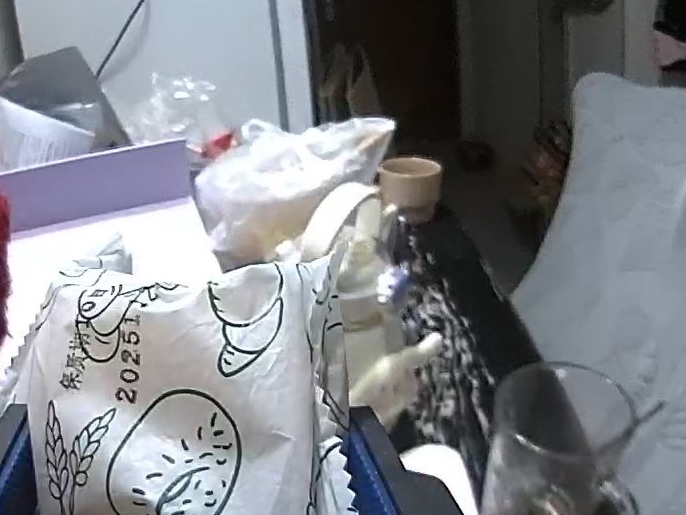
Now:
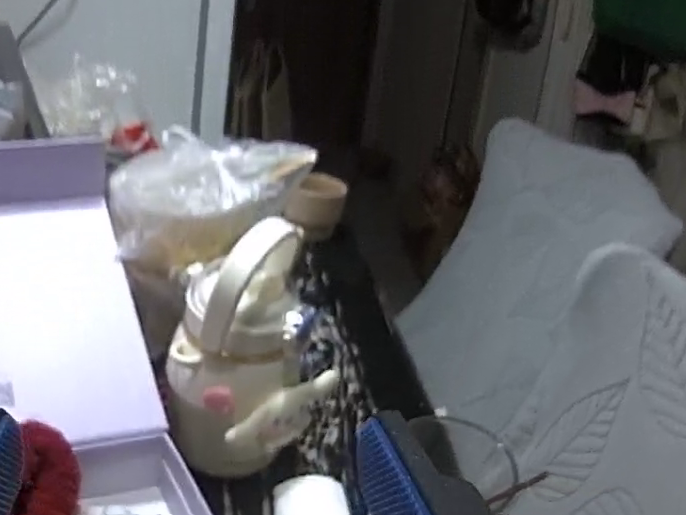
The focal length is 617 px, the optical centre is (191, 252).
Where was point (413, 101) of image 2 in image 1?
[503, 85]
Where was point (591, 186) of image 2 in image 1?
[680, 125]
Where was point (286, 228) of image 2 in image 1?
[367, 190]
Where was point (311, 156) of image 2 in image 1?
[390, 126]
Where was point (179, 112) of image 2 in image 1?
[264, 115]
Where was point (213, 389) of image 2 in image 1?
hidden
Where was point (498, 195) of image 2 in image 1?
[592, 152]
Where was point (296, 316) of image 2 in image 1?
[389, 278]
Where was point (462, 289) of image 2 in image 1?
[570, 254]
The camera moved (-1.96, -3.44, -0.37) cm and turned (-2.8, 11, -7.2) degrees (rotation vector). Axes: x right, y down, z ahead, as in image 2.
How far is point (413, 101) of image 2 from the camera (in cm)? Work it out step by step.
In image 1: (503, 85)
Lens distortion: too large to triangulate
Depth by eye ≈ 329.6 cm
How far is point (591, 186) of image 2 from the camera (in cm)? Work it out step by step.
In image 1: (680, 125)
Lens distortion: too large to triangulate
Depth by eye ≈ 71.7 cm
